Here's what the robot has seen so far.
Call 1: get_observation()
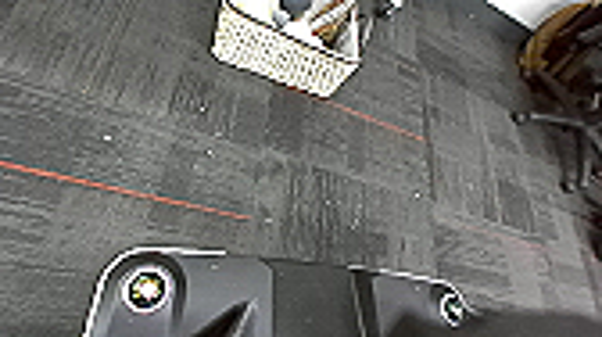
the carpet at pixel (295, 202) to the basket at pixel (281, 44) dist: 42.6 centimeters
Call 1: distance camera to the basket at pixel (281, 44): 85.8 centimeters
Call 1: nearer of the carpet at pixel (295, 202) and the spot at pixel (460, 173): the carpet at pixel (295, 202)
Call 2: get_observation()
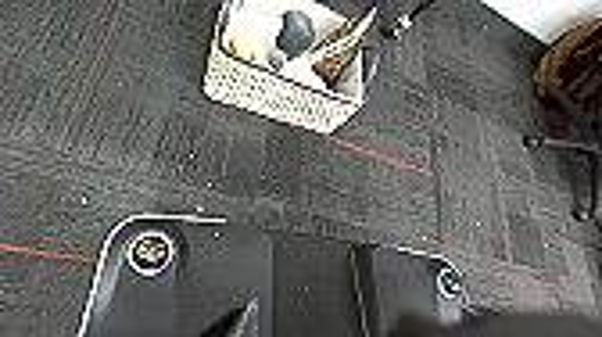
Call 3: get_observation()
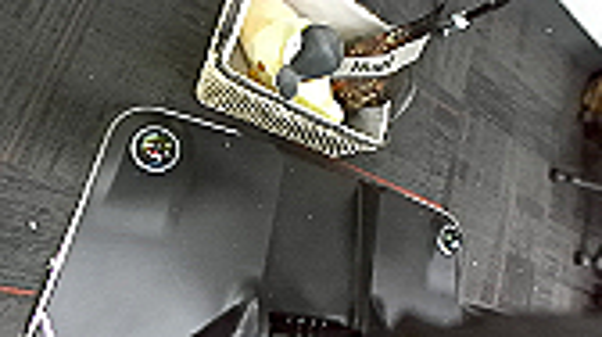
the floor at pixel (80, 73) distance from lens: 59.0 centimeters
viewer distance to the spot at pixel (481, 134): 115.3 centimeters
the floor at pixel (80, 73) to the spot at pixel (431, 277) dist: 75.4 centimeters
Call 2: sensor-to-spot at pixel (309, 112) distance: 87.2 centimeters
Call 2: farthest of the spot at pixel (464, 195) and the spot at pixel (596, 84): the spot at pixel (596, 84)
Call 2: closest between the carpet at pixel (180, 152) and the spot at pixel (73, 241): the spot at pixel (73, 241)
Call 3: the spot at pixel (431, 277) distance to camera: 59.7 centimeters
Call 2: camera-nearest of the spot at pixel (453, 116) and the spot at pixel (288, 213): the spot at pixel (288, 213)
